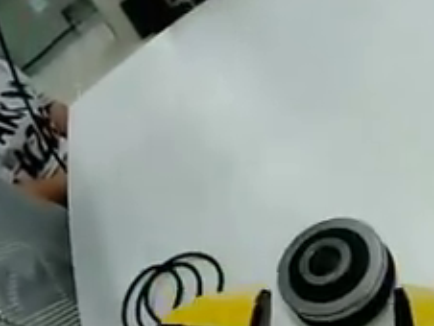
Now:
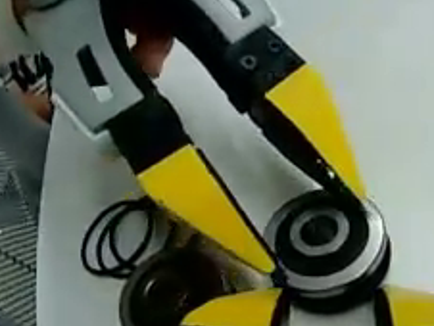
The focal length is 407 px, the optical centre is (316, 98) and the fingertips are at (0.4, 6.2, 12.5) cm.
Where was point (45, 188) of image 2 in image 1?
[75, 266]
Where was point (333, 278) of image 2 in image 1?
[341, 301]
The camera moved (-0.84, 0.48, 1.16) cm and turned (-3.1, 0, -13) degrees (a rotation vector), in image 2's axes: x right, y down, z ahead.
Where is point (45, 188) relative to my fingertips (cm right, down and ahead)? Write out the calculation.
Same point in image 1: (75, 266)
Lens distortion: too large to triangulate
Estimated depth ~ 20.9 cm
Right of the camera ~ -16.9 cm
Down from the camera ~ 5.6 cm
From the fingertips = (right, down, depth) - fingertips = (-16.9, 5.6, 20.9) - (0.4, 6.2, 12.5) = (-17.3, -0.6, 8.4) cm
Would closing now pinch that exact spot? no
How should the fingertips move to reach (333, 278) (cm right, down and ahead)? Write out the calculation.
Same point in image 1: (341, 301)
Lens distortion: too large to triangulate
Estimated depth ~ 11.3 cm
Right of the camera ~ 0.5 cm
Down from the camera ~ 5.4 cm
From the fingertips = (right, down, depth) - fingertips = (0.5, 5.4, 11.3) - (0.4, 6.2, 12.5) = (0.1, -0.8, -1.2) cm
Would closing now pinch that exact spot? yes
